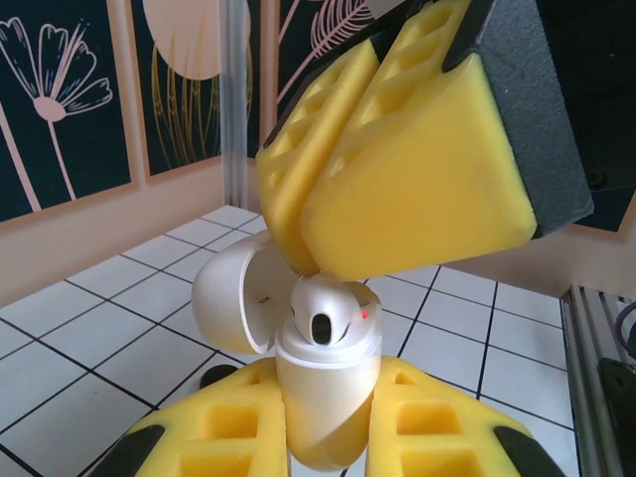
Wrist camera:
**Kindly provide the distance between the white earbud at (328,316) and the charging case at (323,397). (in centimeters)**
~1.5 cm.

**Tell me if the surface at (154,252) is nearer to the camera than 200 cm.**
Yep.

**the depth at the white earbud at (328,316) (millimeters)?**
~72 mm.

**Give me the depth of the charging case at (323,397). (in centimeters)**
~7.2 cm.

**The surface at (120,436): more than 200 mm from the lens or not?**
Yep.

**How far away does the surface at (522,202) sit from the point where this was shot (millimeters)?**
~64 mm.

